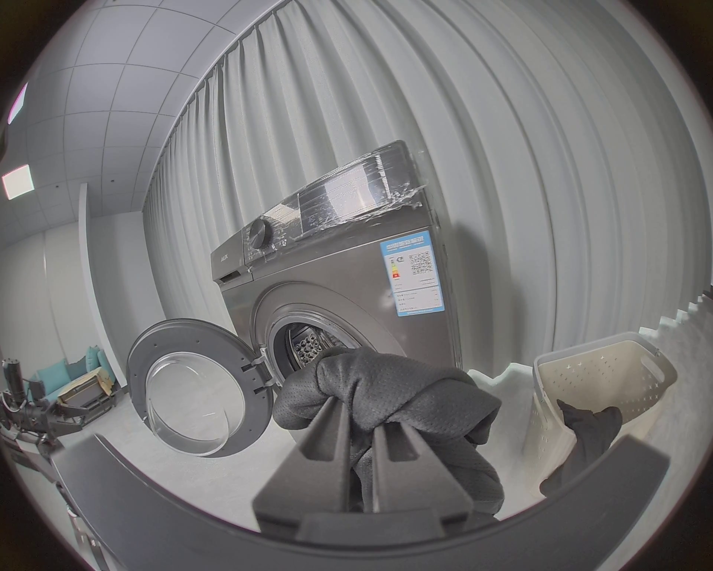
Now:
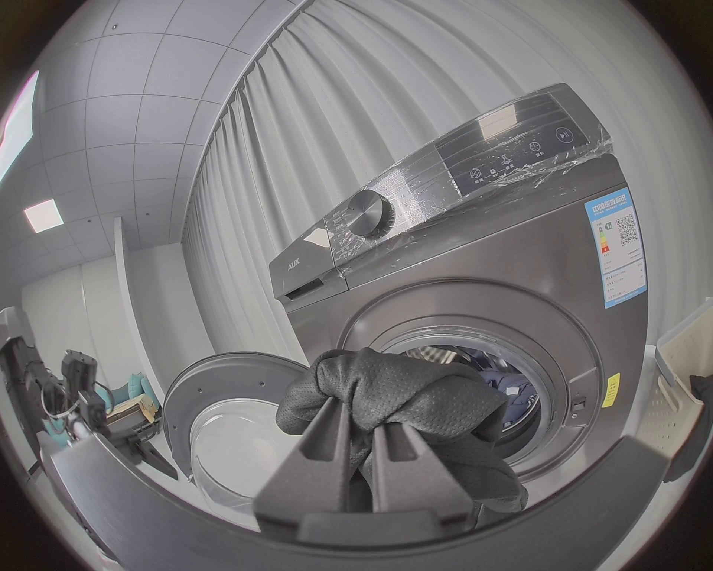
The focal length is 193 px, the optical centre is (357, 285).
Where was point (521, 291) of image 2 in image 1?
[342, 295]
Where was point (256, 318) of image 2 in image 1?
[208, 293]
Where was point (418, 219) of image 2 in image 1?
[285, 242]
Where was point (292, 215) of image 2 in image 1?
[246, 200]
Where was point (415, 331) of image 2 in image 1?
[290, 312]
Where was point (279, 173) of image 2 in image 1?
[239, 159]
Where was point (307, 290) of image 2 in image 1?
[231, 277]
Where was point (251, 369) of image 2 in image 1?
[190, 330]
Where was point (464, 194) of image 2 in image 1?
[306, 231]
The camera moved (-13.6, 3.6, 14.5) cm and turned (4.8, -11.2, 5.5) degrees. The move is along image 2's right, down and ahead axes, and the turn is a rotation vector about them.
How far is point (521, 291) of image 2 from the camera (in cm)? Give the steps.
In image 1: (342, 295)
Lens distortion: too large to triangulate
Depth ≈ 16.9 cm
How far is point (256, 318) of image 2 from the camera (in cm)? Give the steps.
In image 1: (208, 293)
Lens distortion: too large to triangulate
Depth ≈ 162.3 cm
